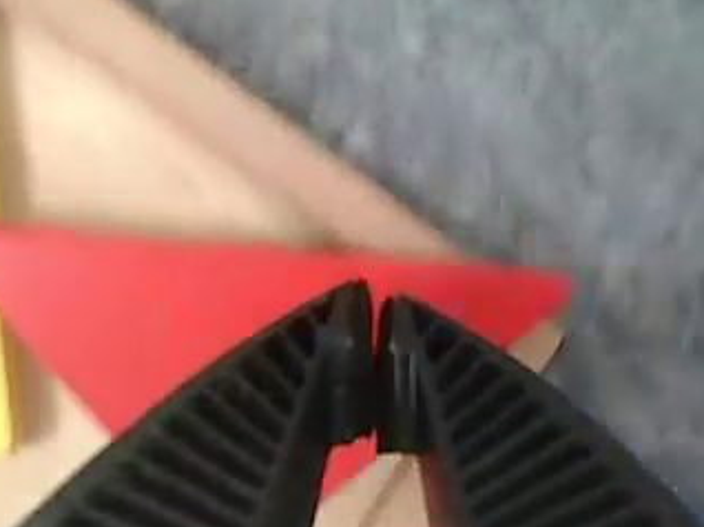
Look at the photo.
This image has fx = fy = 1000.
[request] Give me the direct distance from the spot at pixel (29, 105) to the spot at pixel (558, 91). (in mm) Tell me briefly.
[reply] The distance from the spot at pixel (29, 105) to the spot at pixel (558, 91) is 91 millimetres.
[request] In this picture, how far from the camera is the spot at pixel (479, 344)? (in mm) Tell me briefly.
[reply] The spot at pixel (479, 344) has a depth from the camera of 119 millimetres.
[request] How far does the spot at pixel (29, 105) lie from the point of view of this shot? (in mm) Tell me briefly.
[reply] The spot at pixel (29, 105) appears at a camera distance of 170 millimetres.
